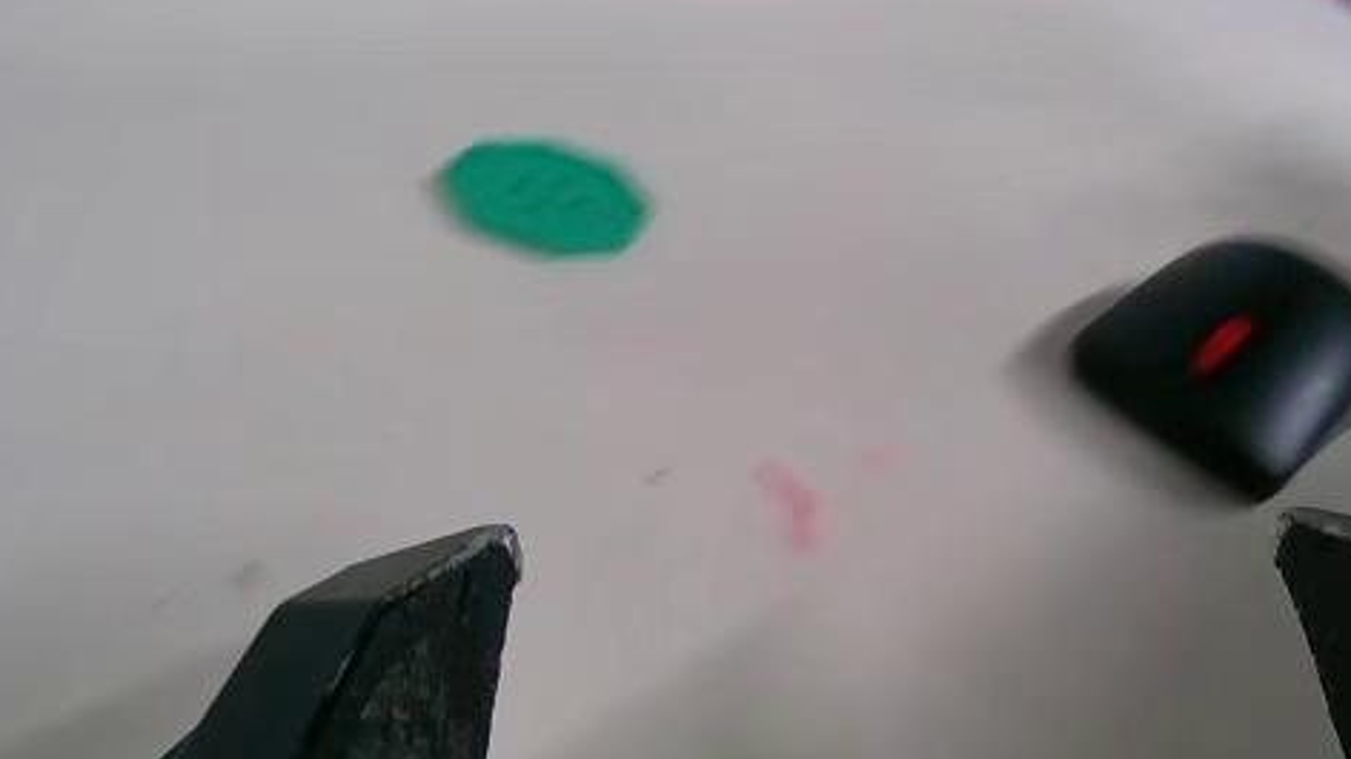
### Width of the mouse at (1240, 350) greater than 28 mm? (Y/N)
Y

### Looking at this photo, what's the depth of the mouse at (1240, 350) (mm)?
About 251 mm

